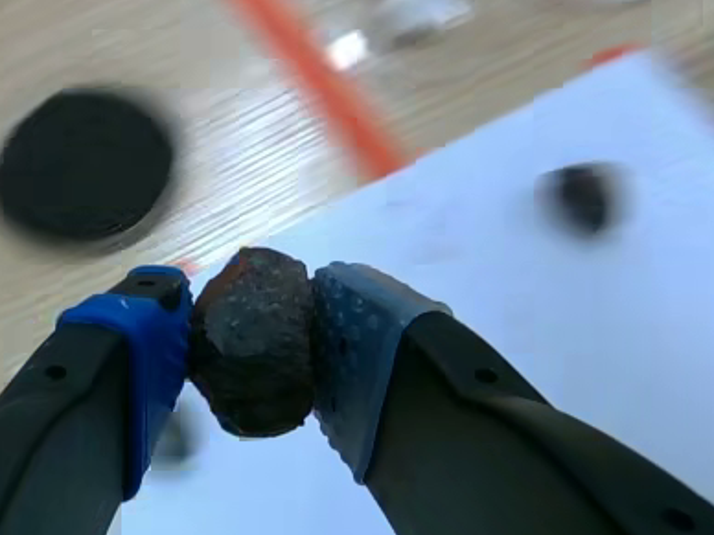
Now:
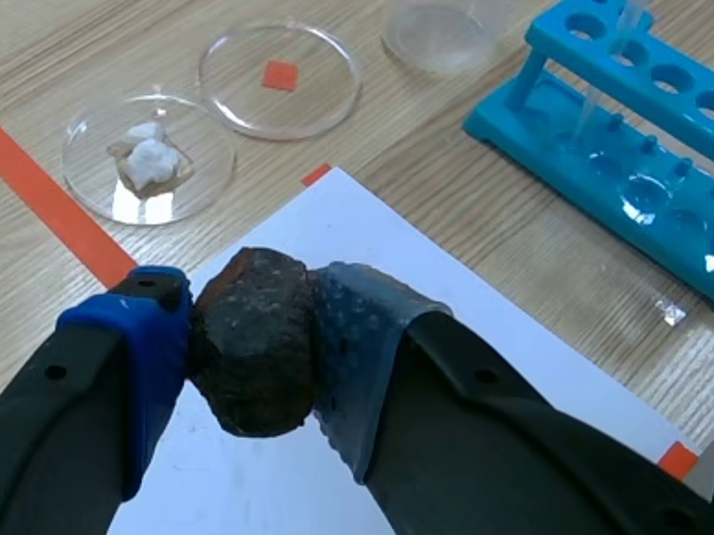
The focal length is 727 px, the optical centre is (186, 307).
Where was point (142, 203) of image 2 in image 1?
[393, 58]
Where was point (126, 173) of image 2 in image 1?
[375, 23]
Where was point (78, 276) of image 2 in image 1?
[309, 127]
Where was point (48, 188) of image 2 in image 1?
[288, 22]
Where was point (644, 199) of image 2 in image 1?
out of view
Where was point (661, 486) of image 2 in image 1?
on the gripper
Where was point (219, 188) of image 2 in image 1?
[488, 53]
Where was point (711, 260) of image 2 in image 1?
out of view
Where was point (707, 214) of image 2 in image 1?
out of view
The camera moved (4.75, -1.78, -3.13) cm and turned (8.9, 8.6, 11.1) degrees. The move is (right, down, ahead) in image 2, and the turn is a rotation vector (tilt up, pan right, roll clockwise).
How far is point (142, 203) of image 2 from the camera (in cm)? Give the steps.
Match in image 1: (393, 58)
Lens distortion: small
Without the rotation = (393, 58) rotated by (-8.9, -8.6, -11.1) degrees = (236, 161)
Shift in x = 236 - 142 = 94 px
Pixels from centre = 236 - 186 = 50 px
Depth = (focal length * move right - pixels from centre * move ahead) / shift = (727 * 4.75 - 50 * (-3.13)) / 94 = (3453.25 - (-156.5)) / 94 = 3609.75 / 94 = 38.4 cm
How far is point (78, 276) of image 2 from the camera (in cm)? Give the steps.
Match in image 1: (309, 127)
Lens distortion: small
Without the rotation = (309, 127) rotated by (-8.9, -8.6, -11.1) degrees = (173, 235)
Shift in x = 173 - 78 = 95 px
Pixels from centre = 173 - 186 = -13 px
Depth = (focal length * move right - pixels from centre * move ahead) / shift = (727 * 4.75 - (-13) * (-3.13)) / 95 = (3453.25 - 40.69) / 95 = 3412.56 / 95 = 35.9 cm
